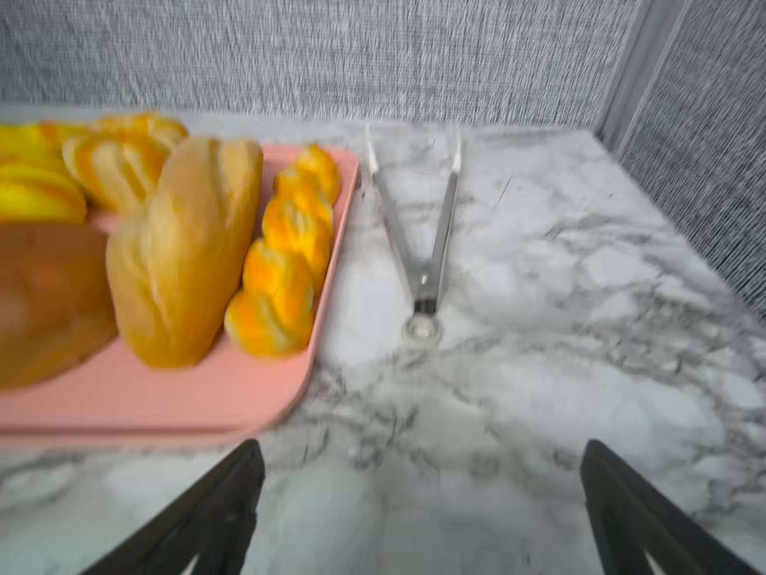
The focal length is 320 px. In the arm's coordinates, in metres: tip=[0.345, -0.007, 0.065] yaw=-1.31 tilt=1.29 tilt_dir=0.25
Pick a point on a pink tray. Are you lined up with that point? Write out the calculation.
Pink tray: at (114, 402)
Going straight down, the gripper lands at: (416, 516)
Error right in the image ≈ -0.146 m
Error up in the image ≈ 0.042 m
Image right, in the arm's axes = (cos(yaw), sin(yaw)) = (cos(-1.31), sin(-1.31)) = (0.258, -0.966)
Image up, in the arm's axes = (-sin(yaw), cos(yaw)) = (0.966, 0.258)
Move = error right × image right + error up × image up = -0.146 × (0.258, -0.966) + 0.042 × (0.966, 0.258) = (0.003, 0.152) m
Target = tip + move = (0.345, -0.007) + (0.003, 0.152) = (0.348, 0.145) m
Length of the move = √(0.003² + 0.152²) = 0.152 m
Lined up (within 0.02 m)? 0.152 ≥ 0.02, so no
